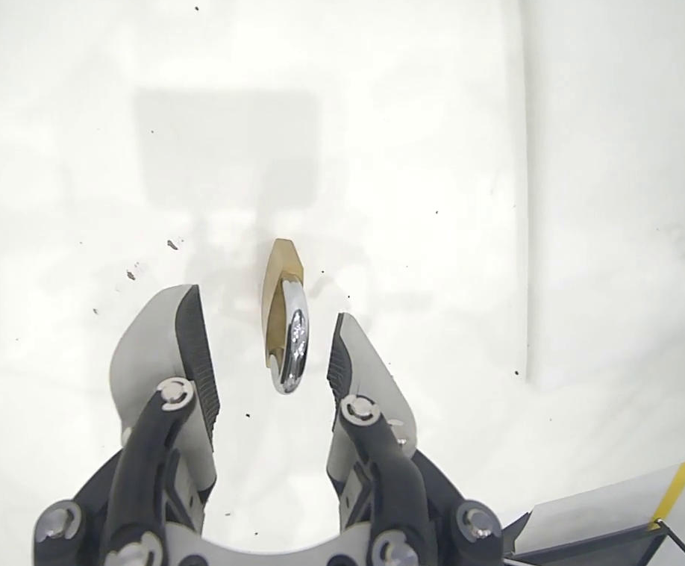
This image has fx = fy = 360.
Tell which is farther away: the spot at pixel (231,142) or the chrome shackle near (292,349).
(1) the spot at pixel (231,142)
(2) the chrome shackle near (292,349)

1

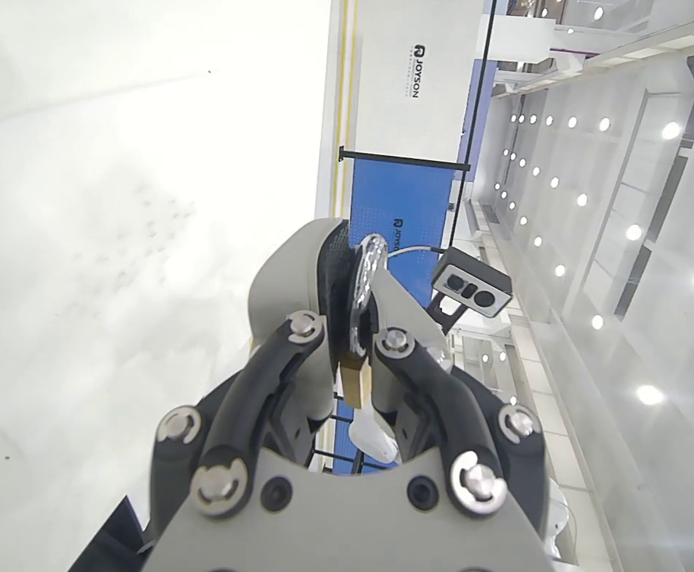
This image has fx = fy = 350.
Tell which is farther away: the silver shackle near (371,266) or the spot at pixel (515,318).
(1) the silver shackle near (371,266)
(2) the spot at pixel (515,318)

2

